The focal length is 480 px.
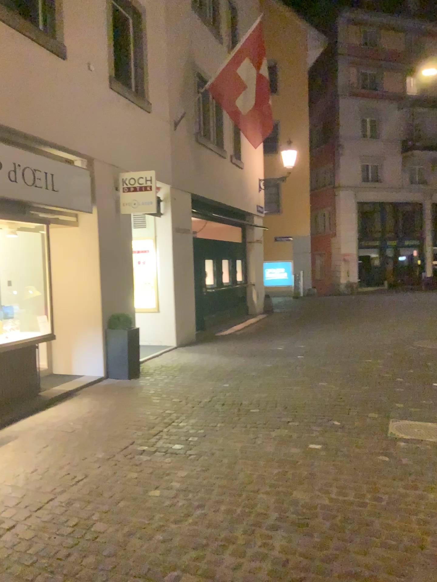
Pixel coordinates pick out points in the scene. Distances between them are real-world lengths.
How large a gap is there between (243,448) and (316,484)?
0.87 m

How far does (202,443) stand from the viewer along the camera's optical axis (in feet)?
13.9

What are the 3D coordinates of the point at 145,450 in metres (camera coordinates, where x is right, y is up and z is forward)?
(-0.62, -1.43, 4.16)

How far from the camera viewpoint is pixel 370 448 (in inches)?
154

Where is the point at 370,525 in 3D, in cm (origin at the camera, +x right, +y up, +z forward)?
(89, -139, 279)

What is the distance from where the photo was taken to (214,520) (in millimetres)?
2953

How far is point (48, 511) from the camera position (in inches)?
126

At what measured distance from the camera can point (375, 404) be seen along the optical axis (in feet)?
16.3

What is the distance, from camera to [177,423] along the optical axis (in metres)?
4.82

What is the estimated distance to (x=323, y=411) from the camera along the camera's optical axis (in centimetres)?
487

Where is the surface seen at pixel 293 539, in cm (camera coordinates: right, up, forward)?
(43, -143, 271)

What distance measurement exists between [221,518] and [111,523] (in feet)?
2.25

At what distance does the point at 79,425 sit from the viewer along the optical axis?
4.84 metres

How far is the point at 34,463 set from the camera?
397cm
